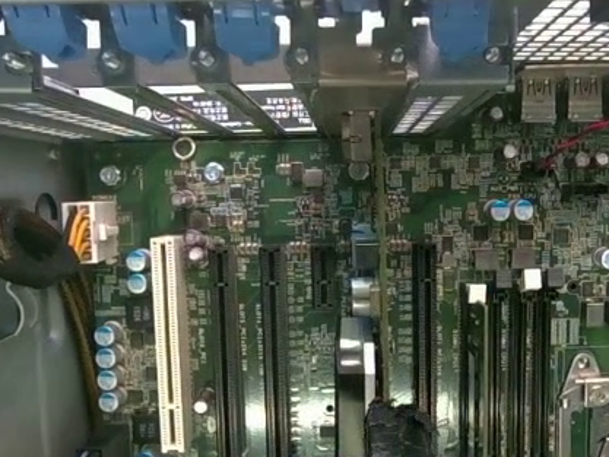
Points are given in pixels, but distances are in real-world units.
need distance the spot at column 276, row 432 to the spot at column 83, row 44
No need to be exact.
Approx. 17 cm
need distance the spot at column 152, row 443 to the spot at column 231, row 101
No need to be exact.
Approx. 16 cm
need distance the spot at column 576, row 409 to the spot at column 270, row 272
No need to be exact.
Approx. 14 cm
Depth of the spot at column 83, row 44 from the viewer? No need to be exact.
Approx. 12 cm
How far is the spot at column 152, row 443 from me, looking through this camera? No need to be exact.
Approx. 24 cm
